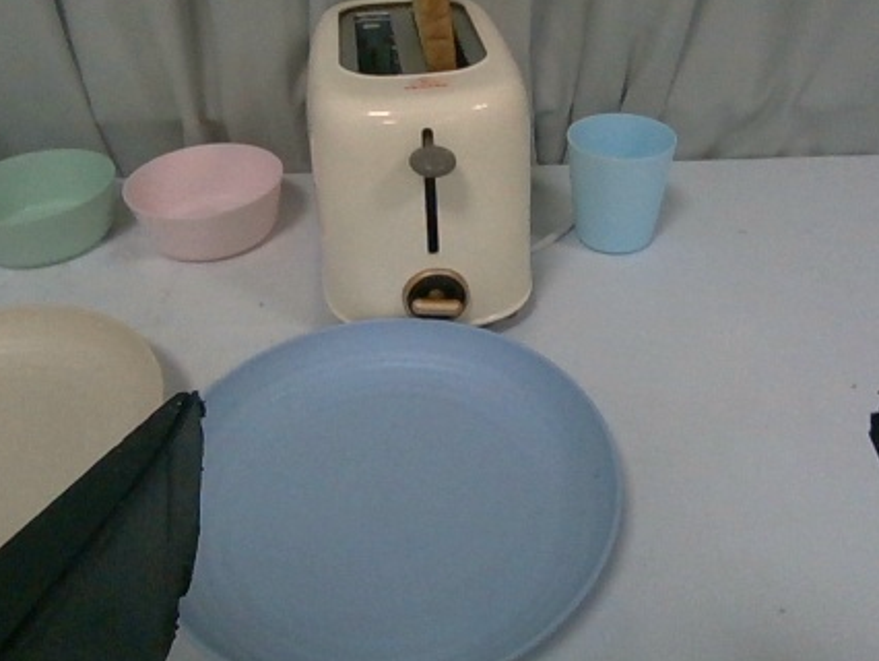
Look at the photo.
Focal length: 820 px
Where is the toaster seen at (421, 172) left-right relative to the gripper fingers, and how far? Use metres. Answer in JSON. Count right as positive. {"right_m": -0.018}
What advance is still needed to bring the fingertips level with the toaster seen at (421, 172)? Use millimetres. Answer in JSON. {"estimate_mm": 311}
